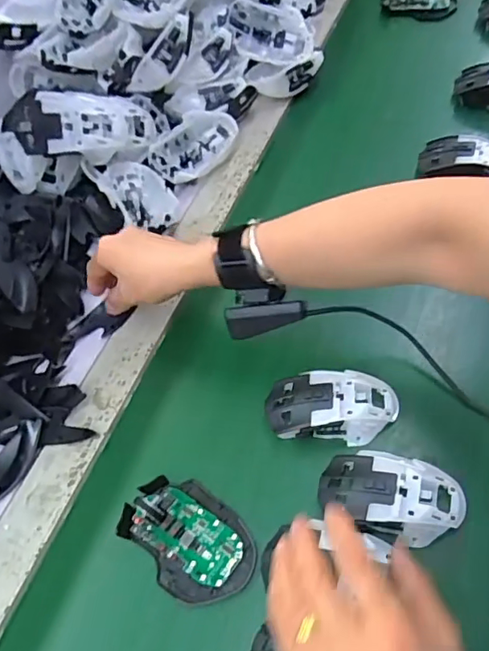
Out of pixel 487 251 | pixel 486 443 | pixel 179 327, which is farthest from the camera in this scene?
pixel 179 327

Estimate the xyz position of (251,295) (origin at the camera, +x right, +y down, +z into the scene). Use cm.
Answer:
(1.1, -2.2, 44.4)

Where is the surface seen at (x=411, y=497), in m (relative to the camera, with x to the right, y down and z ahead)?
(0.130, 0.134, 0.359)

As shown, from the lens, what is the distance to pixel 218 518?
1.338 ft

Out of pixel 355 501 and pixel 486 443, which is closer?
pixel 355 501

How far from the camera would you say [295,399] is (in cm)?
43.1

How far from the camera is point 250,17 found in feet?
2.35

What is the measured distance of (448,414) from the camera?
1.430 feet

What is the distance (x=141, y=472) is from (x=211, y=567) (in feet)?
0.43

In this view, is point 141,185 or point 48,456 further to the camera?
point 141,185

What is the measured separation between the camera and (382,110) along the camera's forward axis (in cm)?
68.4

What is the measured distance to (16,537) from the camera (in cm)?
44.4

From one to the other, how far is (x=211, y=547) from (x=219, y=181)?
444 mm

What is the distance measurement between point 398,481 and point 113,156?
0.50m

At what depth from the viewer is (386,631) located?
22.8 cm

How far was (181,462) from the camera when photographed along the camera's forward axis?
0.49 m

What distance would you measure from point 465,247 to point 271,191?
1.283ft

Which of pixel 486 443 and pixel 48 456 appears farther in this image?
pixel 48 456

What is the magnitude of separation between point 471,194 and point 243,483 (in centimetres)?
33.2

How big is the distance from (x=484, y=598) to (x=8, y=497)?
1.387ft

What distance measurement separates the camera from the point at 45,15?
2.125ft

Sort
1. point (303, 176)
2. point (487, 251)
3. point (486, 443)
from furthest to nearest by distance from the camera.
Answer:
point (303, 176)
point (486, 443)
point (487, 251)

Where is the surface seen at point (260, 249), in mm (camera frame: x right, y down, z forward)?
(18, -56, 409)
